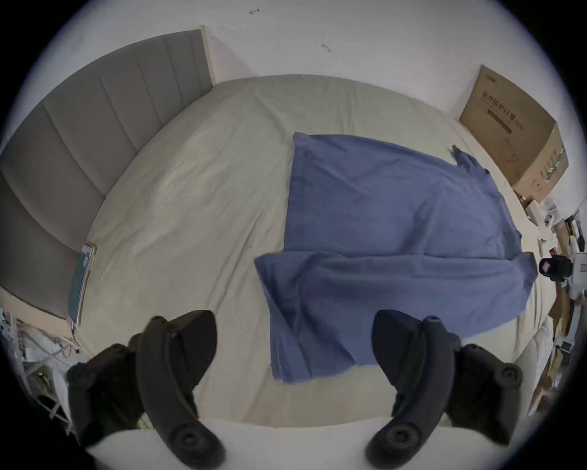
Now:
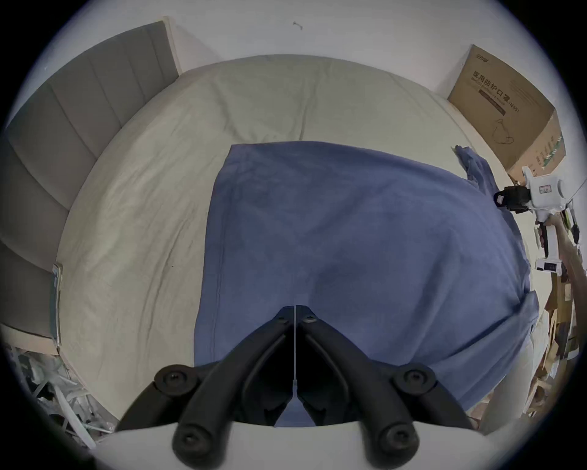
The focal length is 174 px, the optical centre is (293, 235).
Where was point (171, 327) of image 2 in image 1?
[248, 296]
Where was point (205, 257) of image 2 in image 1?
[284, 238]
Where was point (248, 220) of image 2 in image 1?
[318, 212]
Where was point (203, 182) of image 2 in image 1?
[274, 181]
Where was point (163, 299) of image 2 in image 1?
[241, 272]
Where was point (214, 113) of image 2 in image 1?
[268, 126]
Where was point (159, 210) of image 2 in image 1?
[232, 200]
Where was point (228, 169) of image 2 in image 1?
[295, 174]
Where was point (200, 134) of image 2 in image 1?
[260, 142]
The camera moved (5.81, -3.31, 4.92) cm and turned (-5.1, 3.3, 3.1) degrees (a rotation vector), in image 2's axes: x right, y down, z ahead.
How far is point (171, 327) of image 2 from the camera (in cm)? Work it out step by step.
Same point in image 1: (248, 296)
Lens distortion: too large to triangulate
Estimated depth ≈ 11.7 cm
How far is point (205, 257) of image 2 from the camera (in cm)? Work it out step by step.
Same point in image 1: (284, 238)
Lens distortion: too large to triangulate
Estimated depth ≈ 14.3 cm
